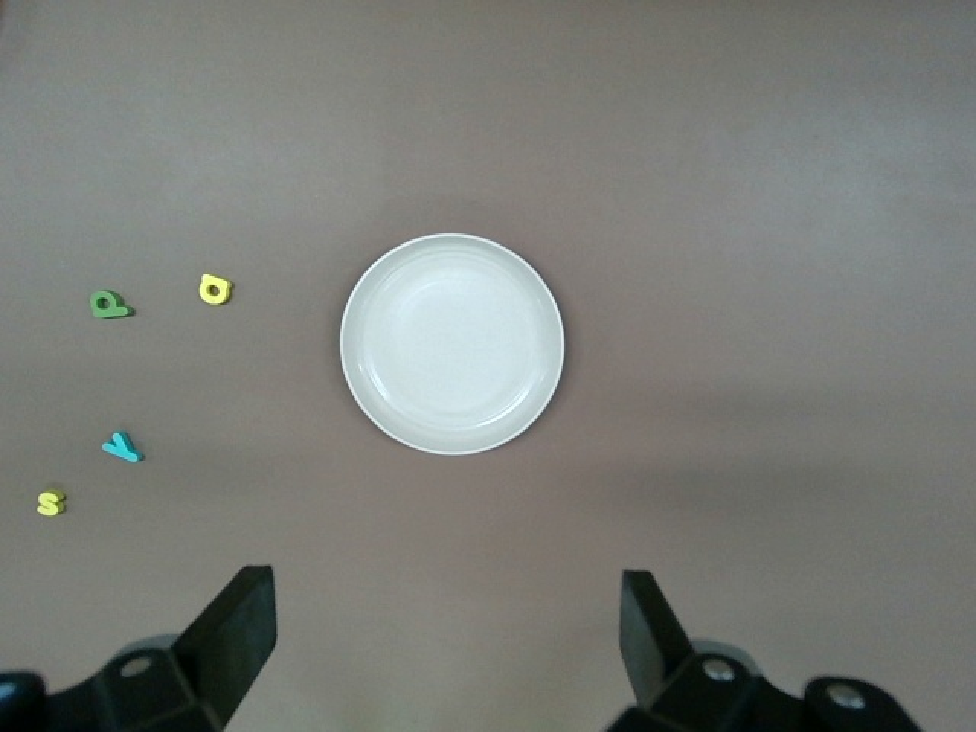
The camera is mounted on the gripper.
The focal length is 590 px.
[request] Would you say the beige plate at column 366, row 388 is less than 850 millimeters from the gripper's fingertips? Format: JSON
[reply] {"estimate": true}
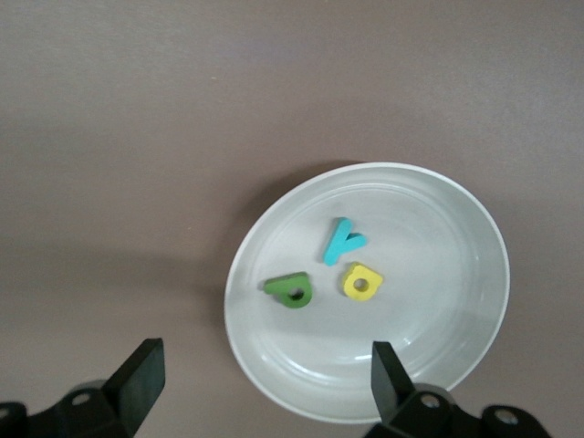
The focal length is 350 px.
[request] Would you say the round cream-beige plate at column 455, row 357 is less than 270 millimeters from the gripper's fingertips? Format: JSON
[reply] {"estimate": true}
